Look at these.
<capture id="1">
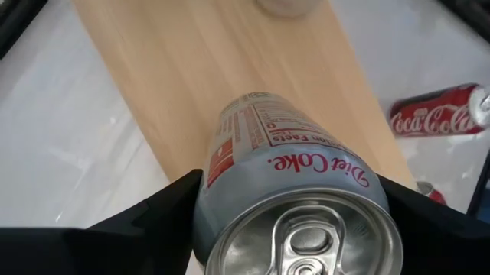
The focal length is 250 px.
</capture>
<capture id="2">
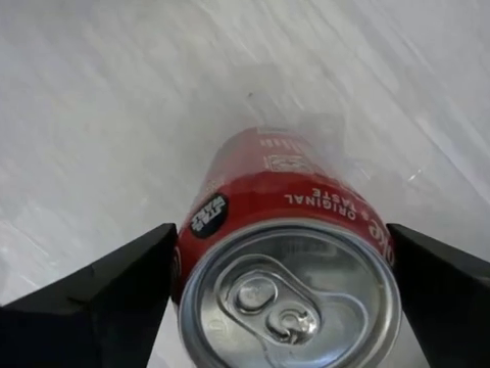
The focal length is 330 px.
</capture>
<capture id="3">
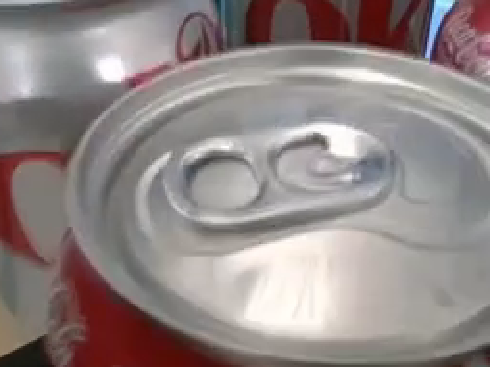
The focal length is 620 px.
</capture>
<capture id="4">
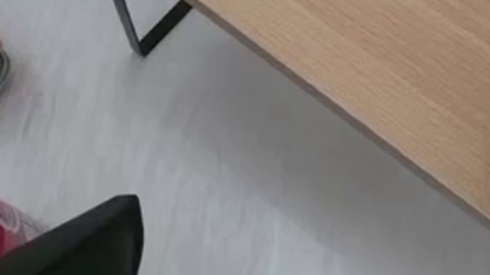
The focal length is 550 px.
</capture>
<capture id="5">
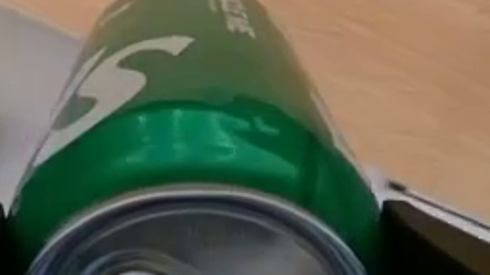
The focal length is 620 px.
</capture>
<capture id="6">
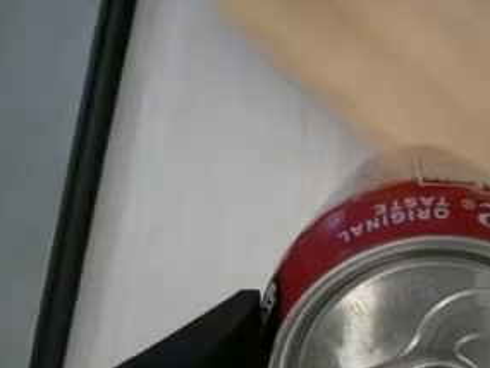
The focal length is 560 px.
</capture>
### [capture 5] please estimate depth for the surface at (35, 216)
About 3.4 inches.

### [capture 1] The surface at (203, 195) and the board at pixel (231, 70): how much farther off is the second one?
About 4.7 inches.

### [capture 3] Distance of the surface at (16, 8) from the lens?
About 4.1 inches.

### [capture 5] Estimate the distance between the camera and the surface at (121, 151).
About 3.3 inches.

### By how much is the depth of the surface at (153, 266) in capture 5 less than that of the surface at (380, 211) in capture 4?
11.6 inches.

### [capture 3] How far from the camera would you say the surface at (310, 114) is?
About 3.3 inches.

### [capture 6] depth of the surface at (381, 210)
About 3.6 inches.

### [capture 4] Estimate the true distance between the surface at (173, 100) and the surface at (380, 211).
About 6.6 inches.

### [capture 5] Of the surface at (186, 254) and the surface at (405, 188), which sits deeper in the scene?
The surface at (405, 188).

